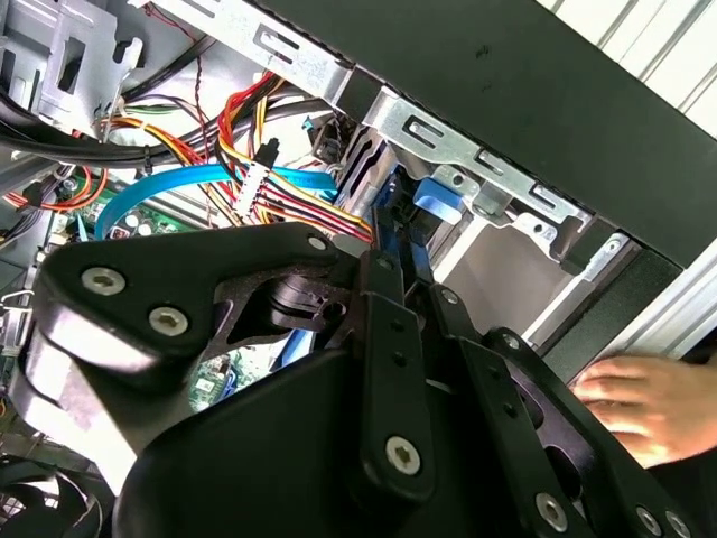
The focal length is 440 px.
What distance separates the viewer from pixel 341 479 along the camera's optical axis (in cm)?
6.6

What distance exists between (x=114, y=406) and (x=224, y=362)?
1.018 feet

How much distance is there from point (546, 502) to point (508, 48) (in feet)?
0.35

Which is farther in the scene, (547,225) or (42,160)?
(42,160)

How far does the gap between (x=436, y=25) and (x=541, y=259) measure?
131mm

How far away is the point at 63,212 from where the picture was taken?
0.944 ft

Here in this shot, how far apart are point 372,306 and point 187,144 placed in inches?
7.10

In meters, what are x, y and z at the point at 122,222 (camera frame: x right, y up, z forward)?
(-0.158, 0.030, 0.297)

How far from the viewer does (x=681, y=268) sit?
0.498ft

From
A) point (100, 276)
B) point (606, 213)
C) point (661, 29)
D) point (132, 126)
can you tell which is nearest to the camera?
point (100, 276)

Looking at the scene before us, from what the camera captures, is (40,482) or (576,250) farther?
(40,482)

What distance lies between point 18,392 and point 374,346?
6.5 centimetres

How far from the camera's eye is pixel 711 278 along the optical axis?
365 mm

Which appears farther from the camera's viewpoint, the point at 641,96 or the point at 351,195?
the point at 351,195

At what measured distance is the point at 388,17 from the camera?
0.11 metres

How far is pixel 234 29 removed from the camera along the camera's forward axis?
0.12 meters

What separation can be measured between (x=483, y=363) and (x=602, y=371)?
1.153 feet

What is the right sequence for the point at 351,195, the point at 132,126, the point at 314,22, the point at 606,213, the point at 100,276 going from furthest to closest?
the point at 132,126
the point at 351,195
the point at 606,213
the point at 314,22
the point at 100,276

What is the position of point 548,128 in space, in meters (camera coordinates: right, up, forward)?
(0.055, 0.040, 0.127)

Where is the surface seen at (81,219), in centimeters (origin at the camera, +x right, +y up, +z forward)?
(-18.6, 3.2, 29.6)

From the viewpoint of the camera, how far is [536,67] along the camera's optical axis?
119 millimetres

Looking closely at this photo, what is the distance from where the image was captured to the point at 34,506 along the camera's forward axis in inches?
12.70

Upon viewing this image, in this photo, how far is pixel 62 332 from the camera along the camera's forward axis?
0.07m
